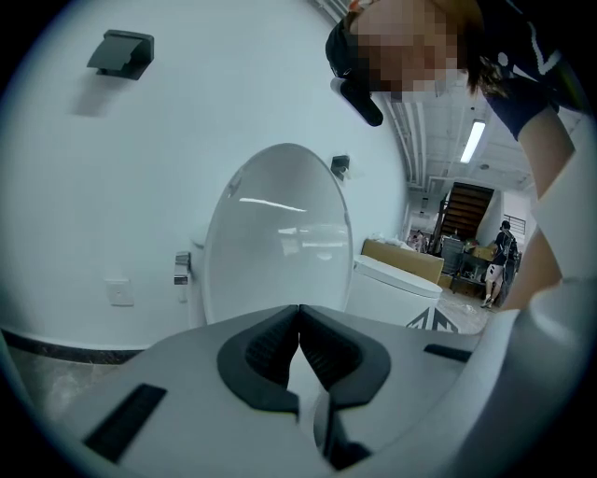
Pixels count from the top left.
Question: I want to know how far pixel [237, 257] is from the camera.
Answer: 8in

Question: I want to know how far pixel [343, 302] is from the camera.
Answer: 15in

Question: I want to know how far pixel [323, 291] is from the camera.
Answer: 13in

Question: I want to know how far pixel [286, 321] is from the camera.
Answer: 4in

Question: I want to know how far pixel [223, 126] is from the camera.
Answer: 16in

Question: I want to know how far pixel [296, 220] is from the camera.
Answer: 11in

